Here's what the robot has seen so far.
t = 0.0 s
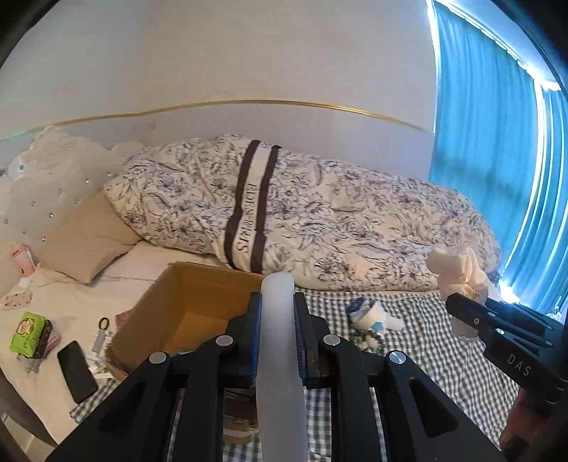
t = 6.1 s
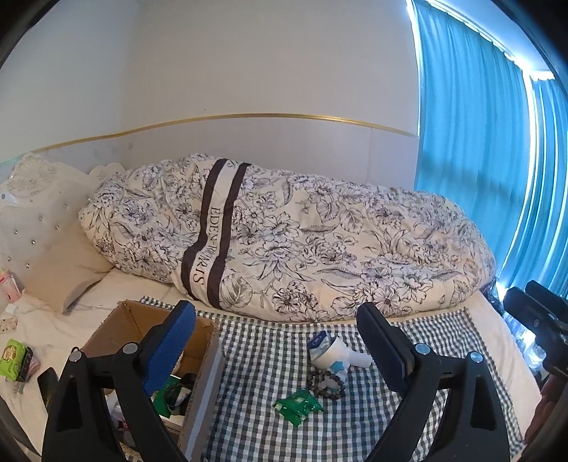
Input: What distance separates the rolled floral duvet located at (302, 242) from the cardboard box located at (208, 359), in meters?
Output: Approximately 0.498 m.
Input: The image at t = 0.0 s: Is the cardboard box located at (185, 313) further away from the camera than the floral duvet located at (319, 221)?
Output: Nope.
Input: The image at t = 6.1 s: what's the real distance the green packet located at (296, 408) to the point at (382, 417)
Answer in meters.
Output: Approximately 0.172 m.
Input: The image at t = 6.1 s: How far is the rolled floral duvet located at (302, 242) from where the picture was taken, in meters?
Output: The rolled floral duvet located at (302, 242) sits about 0.714 m away.
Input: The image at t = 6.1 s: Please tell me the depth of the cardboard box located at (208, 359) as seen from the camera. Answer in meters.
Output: 0.292 m.
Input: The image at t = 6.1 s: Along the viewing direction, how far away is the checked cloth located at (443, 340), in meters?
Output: Close to 0.412 m.
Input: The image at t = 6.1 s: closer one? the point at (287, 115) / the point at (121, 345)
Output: The point at (121, 345), by the look of it.
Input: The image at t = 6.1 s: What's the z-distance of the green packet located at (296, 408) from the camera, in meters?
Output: It's about 0.312 m away.
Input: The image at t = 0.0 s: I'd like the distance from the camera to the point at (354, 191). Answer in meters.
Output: 0.792 m from the camera.
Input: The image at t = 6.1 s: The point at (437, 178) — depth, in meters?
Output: The depth is 1.107 m.
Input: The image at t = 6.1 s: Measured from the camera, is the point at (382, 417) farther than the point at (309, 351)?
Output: Nope.
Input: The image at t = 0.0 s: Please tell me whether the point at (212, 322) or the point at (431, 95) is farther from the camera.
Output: The point at (431, 95) is more distant.
